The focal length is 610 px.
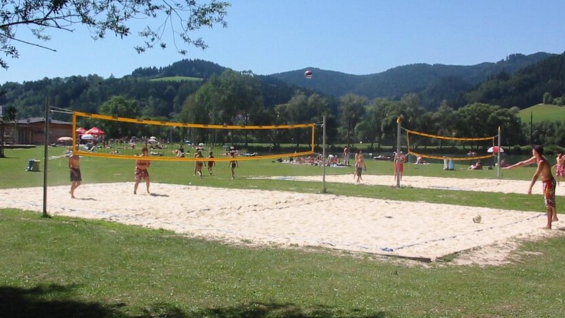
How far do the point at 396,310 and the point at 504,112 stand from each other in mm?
76296

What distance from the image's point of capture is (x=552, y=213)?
11120mm

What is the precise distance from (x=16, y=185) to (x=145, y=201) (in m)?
6.34

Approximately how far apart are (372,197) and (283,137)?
52205mm

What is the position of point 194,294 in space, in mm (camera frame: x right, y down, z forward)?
(-784, 1206, 5486)

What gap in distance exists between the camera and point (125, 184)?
19.1 m

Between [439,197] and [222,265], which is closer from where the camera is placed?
[222,265]

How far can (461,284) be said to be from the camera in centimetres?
621

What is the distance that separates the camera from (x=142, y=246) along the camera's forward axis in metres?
8.18

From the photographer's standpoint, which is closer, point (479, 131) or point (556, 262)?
point (556, 262)

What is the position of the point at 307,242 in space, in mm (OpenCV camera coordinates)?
(358, 1203, 8826)

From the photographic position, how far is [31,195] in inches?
598

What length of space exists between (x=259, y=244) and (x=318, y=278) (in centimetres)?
243

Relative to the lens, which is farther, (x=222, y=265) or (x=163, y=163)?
(x=163, y=163)

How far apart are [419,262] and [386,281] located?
1397mm

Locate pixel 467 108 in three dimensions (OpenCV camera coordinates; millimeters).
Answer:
(23548, -6402, 78056)

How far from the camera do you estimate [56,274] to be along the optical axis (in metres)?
6.32

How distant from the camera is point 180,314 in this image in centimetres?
476

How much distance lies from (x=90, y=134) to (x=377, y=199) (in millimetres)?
24213

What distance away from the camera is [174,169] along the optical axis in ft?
100

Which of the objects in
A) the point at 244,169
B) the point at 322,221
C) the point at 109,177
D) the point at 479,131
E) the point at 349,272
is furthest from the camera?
the point at 479,131

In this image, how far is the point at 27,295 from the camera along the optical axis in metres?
5.38

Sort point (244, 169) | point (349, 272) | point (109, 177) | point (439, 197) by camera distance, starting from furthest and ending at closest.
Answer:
point (244, 169)
point (109, 177)
point (439, 197)
point (349, 272)
